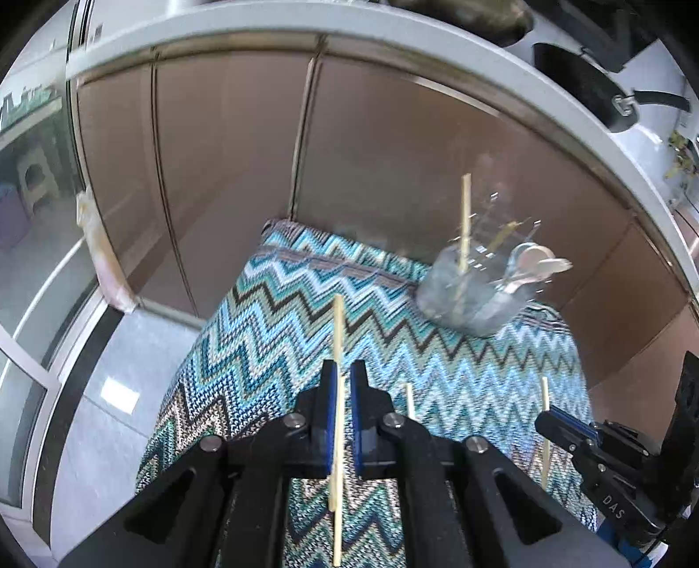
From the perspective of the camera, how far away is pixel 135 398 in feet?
1.816

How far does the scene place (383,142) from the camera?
0.302m

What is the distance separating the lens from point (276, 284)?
0.325 m

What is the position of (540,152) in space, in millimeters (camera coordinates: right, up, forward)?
(249, 174, 257)

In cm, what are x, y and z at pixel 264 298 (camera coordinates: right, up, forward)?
(-10.0, -1.7, 30.8)

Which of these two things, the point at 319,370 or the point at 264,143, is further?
the point at 264,143

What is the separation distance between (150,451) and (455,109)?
1.561 feet

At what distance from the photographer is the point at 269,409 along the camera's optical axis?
0.742 ft

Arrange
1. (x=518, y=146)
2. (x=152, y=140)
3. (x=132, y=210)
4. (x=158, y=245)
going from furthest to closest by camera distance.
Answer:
1. (x=158, y=245)
2. (x=132, y=210)
3. (x=152, y=140)
4. (x=518, y=146)

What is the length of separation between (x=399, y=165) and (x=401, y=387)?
0.883 ft

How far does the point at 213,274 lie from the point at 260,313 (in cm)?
31.1

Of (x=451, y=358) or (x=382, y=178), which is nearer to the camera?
(x=451, y=358)

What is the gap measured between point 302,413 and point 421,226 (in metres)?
0.343

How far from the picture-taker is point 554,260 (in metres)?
0.220

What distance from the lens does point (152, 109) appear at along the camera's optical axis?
27.1 centimetres

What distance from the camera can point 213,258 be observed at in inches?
19.50

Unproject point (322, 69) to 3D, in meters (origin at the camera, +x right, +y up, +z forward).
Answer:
(-0.029, 0.250, 0.241)

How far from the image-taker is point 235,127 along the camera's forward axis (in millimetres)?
304

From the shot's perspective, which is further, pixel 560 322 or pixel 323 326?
pixel 560 322

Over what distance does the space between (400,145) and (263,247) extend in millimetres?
228

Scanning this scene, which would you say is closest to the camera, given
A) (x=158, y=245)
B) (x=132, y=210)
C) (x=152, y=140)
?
(x=152, y=140)

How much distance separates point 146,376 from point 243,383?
65.0cm

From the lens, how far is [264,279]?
326mm
